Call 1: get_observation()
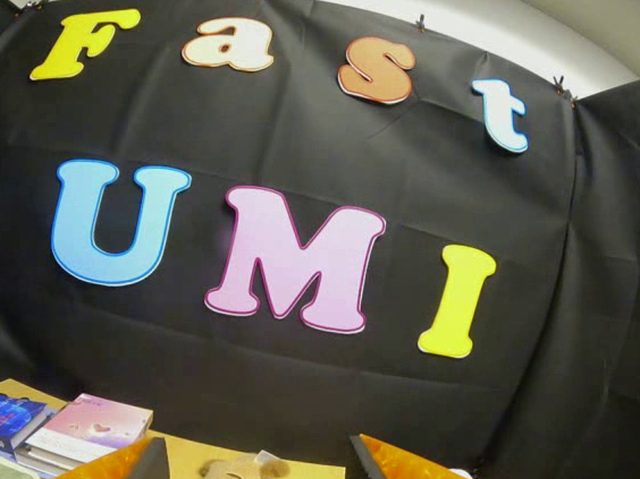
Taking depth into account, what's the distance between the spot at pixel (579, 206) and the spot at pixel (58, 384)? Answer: 1.567 meters
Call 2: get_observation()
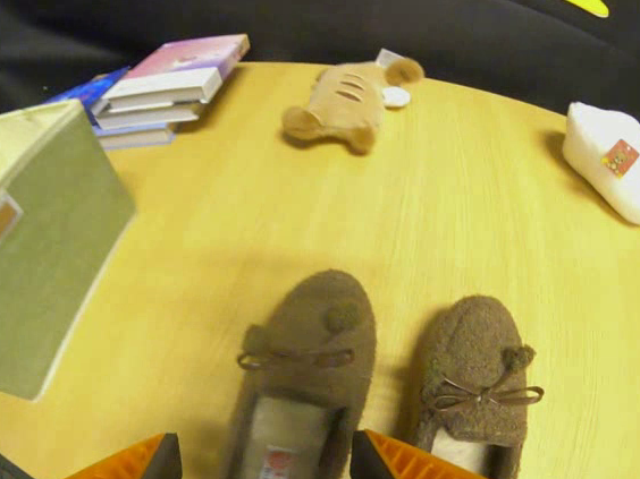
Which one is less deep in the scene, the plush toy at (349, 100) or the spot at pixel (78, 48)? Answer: The plush toy at (349, 100)
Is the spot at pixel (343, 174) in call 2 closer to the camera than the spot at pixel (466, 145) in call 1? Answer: Yes
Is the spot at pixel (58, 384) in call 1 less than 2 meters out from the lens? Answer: Yes
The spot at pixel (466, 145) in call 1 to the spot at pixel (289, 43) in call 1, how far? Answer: 0.550 meters
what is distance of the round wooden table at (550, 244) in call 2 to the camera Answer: 0.350 meters
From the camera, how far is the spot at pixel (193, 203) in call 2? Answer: 0.405 meters
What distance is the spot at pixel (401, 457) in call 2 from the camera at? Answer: 0.110 meters
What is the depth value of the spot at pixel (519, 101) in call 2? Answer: 0.577 meters
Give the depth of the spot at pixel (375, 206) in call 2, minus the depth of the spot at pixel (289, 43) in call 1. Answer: -0.487 meters
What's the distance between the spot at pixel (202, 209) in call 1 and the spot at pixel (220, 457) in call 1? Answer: 0.608 meters
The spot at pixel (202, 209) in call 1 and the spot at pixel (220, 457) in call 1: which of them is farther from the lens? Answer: The spot at pixel (202, 209) in call 1
